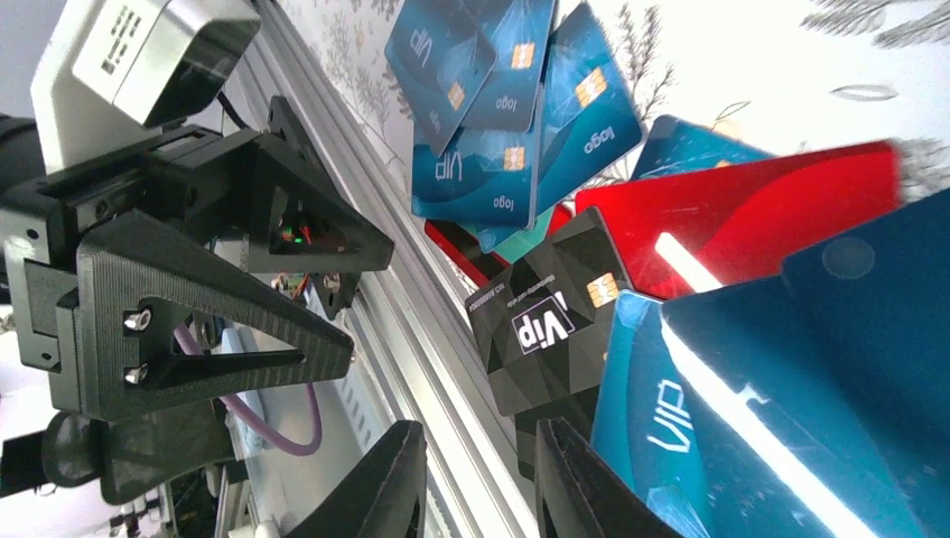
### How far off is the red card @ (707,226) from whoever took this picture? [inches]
5.0 inches.

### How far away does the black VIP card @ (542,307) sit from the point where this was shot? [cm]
17.8 centimeters.

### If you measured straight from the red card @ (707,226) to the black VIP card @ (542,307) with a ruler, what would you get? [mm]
67 millimeters.

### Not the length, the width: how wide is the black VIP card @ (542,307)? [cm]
5.3 centimeters.

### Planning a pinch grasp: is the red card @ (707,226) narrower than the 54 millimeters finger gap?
Yes.

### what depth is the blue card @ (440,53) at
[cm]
21.6 centimeters.

